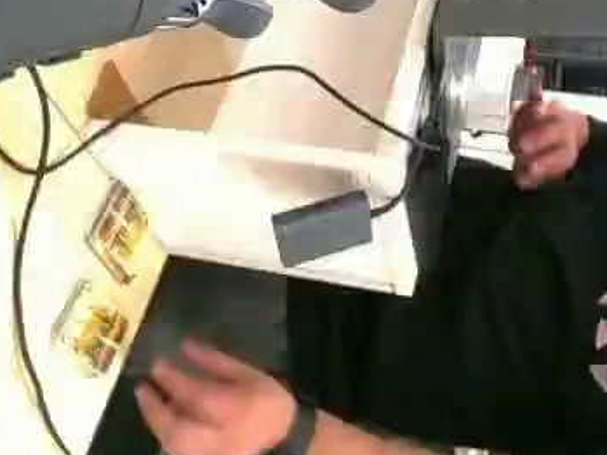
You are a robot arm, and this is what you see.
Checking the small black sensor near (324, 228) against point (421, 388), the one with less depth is the small black sensor near (324, 228).
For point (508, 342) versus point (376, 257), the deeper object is point (508, 342).
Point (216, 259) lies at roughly 70.8 centimetres from the camera.
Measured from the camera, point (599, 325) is 69.8 centimetres away.
